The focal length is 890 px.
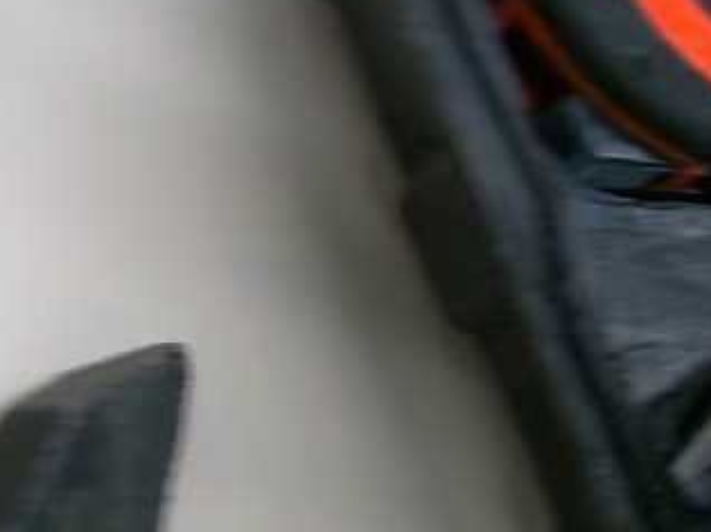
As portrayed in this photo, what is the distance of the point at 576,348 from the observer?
0.308 ft

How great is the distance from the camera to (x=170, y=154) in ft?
0.35

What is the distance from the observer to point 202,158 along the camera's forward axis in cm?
10.8

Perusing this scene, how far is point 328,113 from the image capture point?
0.11m

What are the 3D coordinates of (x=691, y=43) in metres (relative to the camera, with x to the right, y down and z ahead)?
(0.038, -0.025, 0.099)

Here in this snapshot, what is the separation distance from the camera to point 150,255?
104mm

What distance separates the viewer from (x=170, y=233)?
0.344 ft

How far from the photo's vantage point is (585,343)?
9.3 cm

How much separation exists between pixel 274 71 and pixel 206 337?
0.03m

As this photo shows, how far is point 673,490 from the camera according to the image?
9.0 centimetres

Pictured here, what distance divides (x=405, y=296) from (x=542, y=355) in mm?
21

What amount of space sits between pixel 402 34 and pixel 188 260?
3.5 cm

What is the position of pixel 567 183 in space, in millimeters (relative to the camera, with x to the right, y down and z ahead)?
(23, -9, 97)

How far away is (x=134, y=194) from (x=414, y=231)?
33mm

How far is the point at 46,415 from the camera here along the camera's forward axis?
74 mm

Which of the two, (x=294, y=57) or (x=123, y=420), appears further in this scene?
(x=294, y=57)

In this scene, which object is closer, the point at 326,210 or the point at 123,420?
the point at 123,420

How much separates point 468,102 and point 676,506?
4.9 cm

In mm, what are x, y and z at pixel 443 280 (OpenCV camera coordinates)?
(11, 2, 106)

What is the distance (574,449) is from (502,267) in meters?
0.02
